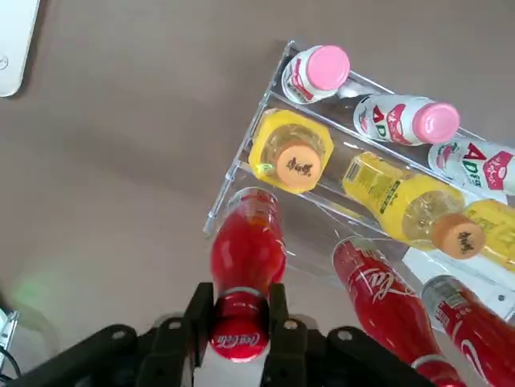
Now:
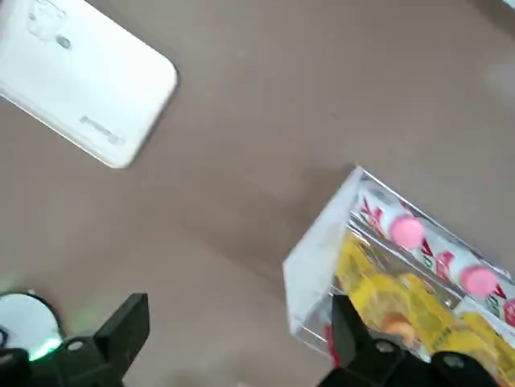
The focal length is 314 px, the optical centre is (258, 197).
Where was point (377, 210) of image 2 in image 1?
[297, 62]
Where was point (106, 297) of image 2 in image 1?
[40, 255]
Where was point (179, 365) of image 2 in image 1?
[139, 319]
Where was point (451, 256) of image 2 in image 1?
[402, 106]
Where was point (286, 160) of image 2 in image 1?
[201, 51]
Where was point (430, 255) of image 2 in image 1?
[382, 118]
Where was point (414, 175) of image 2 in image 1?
[359, 41]
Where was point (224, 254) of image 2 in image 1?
[157, 181]
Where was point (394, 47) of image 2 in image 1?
out of view
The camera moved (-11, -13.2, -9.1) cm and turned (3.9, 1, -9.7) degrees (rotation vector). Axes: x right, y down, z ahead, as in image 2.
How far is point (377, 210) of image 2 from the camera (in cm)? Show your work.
Same point in image 1: (297, 62)
Lens distortion: small
Corrected for the turn = (297, 62) rotated by (-3.9, -1, 9.7) degrees = (310, 95)
Shift in y = 95 - 210 = -115 px
Pixels from centre = 95 - 197 = -102 px
Depth = (focal length × move down - pixels from centre × move ahead) / shift = (314 × (-13.2) - (-102) × (-9.1)) / (-115) = (-4144.8 - 928.2) / (-115) = -5073 / (-115) = 44.1 cm
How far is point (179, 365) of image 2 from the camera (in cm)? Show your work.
Same point in image 1: (139, 319)
Lens distortion: small
Corrected for the turn = (139, 319) rotated by (-3.9, -1, 9.7) degrees = (108, 322)
Shift in x = 108 - 179 = -71 px
Pixels from centre = 108 - 258 = -150 px
Depth = (focal length × move right - pixels from centre × move ahead) / shift = (314 × (-11) - (-150) × (-9.1)) / (-71) = (-3454 - 1365) / (-71) = -4819 / (-71) = 67.9 cm
